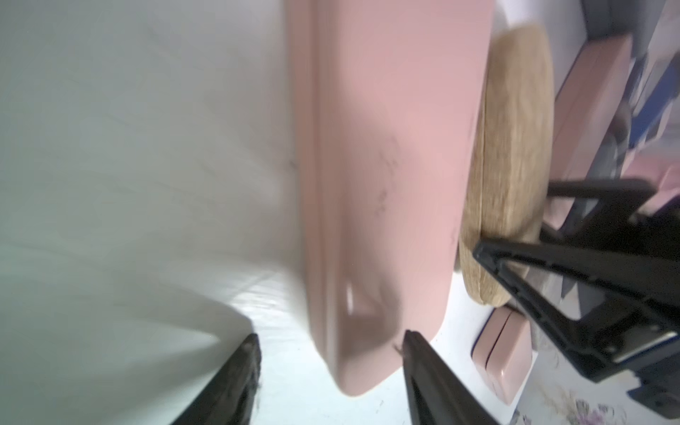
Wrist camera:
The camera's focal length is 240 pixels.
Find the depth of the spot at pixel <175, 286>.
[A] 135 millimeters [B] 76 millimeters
[B] 76 millimeters
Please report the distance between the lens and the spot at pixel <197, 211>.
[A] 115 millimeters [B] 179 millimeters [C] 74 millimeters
[C] 74 millimeters
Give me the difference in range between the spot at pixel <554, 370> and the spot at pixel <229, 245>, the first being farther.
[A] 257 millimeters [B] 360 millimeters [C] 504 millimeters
[C] 504 millimeters
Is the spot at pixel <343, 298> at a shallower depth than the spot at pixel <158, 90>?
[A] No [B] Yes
[A] No
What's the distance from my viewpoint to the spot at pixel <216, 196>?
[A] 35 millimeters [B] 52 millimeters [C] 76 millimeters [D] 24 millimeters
[C] 76 millimeters
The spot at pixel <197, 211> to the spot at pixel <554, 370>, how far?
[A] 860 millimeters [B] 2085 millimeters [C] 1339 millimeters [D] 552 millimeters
[A] 860 millimeters
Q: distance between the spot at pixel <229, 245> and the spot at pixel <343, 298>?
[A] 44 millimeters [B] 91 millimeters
[A] 44 millimeters
